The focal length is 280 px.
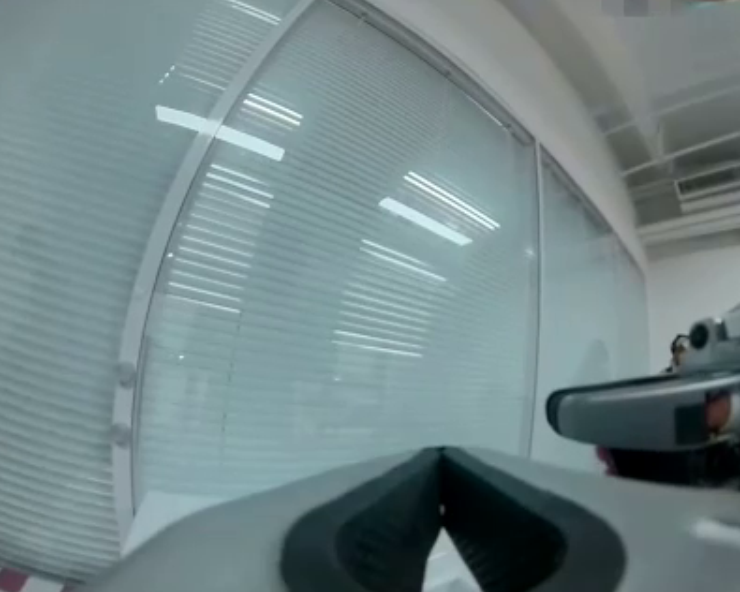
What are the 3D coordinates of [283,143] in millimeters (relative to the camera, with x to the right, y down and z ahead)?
(-237, -403, 712)

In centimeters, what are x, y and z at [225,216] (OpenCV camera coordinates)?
(-33.5, -18.3, 63.1)

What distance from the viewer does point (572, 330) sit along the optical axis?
1256mm

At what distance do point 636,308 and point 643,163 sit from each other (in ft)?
5.189

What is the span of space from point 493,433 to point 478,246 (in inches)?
27.97

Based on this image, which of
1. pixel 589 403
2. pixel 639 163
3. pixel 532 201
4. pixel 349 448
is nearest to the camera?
pixel 589 403

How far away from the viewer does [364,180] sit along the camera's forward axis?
2.651 ft

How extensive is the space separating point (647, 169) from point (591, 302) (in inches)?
94.26

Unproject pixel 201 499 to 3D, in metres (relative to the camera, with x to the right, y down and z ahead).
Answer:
(-0.393, 0.436, 0.513)

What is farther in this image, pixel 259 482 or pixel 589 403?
pixel 259 482

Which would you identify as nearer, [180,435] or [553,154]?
[180,435]

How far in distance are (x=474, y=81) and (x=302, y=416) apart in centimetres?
152.5

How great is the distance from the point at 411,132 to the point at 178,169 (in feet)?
2.360

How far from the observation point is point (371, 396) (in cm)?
73.1

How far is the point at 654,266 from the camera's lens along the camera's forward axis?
2.380 meters

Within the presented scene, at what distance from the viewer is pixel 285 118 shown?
719 mm

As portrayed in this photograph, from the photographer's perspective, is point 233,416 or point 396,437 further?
point 396,437

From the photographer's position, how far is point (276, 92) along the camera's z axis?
0.713 metres

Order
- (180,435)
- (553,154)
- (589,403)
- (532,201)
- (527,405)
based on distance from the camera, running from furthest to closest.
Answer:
(553,154), (532,201), (527,405), (180,435), (589,403)

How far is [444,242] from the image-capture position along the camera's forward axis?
91.4 centimetres

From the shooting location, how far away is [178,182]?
0.585 m

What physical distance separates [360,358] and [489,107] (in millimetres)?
1312

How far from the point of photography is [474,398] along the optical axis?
0.891 meters
